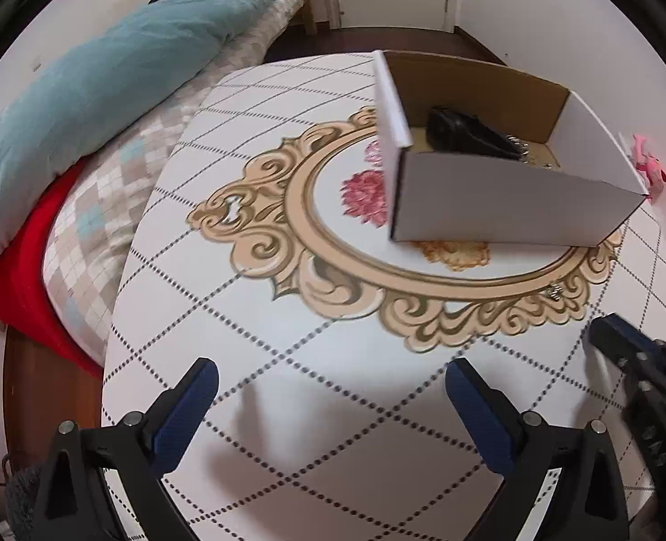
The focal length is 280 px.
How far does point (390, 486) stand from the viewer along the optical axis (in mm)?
103

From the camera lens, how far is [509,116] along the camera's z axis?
172mm

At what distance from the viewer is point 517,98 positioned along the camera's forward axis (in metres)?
0.154

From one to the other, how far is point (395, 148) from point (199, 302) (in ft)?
0.452

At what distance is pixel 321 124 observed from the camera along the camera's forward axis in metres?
0.214

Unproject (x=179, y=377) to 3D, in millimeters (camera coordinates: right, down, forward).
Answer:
(-91, 63, 136)

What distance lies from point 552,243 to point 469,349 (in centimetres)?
10.1

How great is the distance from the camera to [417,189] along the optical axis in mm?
114

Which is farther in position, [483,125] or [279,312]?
[483,125]

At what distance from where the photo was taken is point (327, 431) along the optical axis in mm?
119

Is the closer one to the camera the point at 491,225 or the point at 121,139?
the point at 491,225

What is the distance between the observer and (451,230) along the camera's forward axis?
0.142 metres

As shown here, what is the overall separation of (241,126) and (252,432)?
250 millimetres

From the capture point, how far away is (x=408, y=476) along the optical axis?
10.4cm

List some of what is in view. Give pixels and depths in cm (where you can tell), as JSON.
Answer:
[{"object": "tiny glint", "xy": [554, 291], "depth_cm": 13.4}, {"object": "red cloth", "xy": [32, 280]}, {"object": "teal blanket", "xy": [81, 109]}]

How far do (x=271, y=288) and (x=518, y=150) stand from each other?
196 mm

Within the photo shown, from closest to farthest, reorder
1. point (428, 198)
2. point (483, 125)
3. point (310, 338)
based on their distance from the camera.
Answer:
1. point (428, 198)
2. point (310, 338)
3. point (483, 125)

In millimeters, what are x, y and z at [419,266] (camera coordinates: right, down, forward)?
(49, -2, 151)
